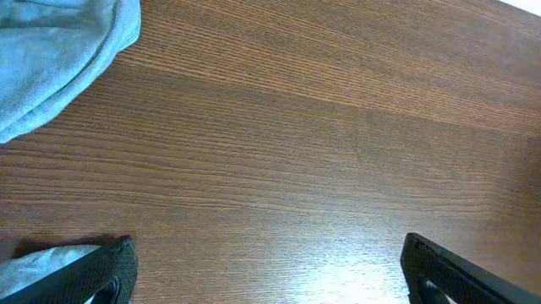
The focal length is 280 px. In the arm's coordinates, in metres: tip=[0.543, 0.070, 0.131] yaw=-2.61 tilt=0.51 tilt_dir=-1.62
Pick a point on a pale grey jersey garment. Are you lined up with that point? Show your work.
Pale grey jersey garment: at (64, 36)
Where the gripper would land: (220, 187)
Offset right in the picture ≈ -0.101 m
Offset up in the picture ≈ 0.103 m
Picture right, in the arm's axes = (cos(yaw), sin(yaw)) = (cos(-2.61), sin(-2.61)) = (-0.862, -0.507)
Picture up, in the arm's axes = (-sin(yaw), cos(yaw)) = (0.507, -0.862)
Move = offset right × picture right + offset up × picture up = -0.101 × (-0.862, -0.507) + 0.103 × (0.507, -0.862) = (0.139, -0.038) m
Goal = tip + move = (0.543, 0.070) + (0.139, -0.038) = (0.682, 0.032) m
Length of the move = √(0.139² + (-0.038)²) = 0.144 m
Lined up (within 0.02 m)? 0.144 ≥ 0.02, so no
